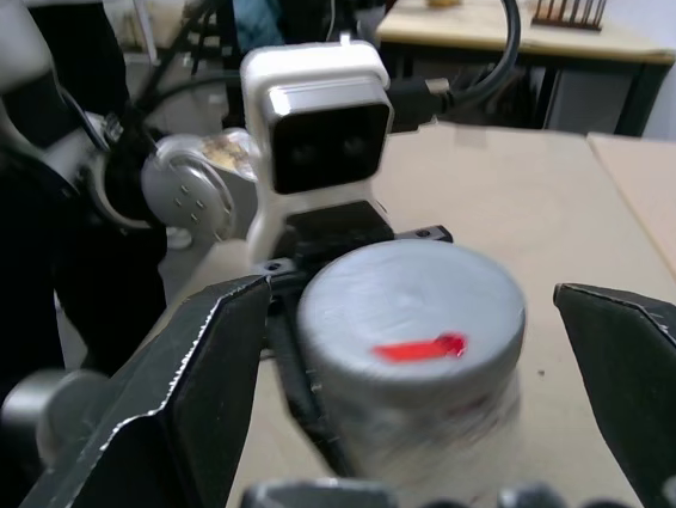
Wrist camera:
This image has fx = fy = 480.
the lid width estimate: 5 cm.
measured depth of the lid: 10 cm.
